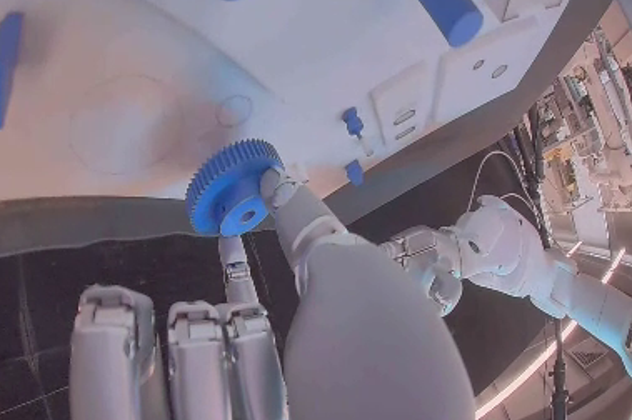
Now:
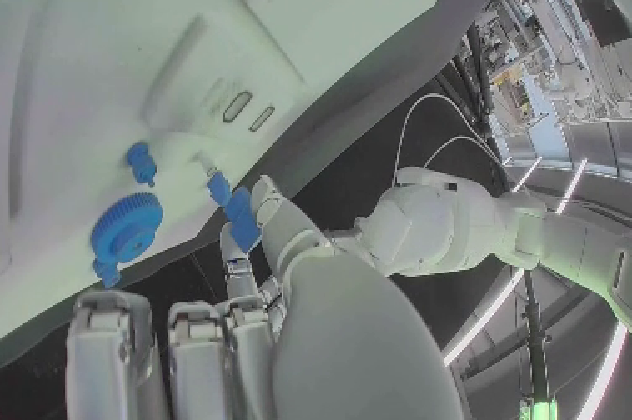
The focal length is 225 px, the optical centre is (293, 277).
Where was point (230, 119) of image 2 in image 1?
[397, 123]
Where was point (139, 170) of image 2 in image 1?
[355, 123]
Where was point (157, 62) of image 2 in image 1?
[399, 67]
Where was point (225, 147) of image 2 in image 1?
[373, 142]
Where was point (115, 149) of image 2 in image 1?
[347, 100]
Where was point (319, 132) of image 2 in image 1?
[412, 161]
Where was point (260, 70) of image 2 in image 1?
[425, 101]
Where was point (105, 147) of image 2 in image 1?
[346, 94]
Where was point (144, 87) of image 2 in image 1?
[385, 76]
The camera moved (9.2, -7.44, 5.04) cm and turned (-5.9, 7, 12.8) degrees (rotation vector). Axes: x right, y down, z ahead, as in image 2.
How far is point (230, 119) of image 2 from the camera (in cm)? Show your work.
Match in image 1: (397, 123)
Lens distortion: too large to triangulate
Depth by eye: about 13.7 cm
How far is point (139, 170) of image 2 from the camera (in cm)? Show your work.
Match in image 1: (355, 123)
Lens distortion: too large to triangulate
Depth by eye: about 10.4 cm
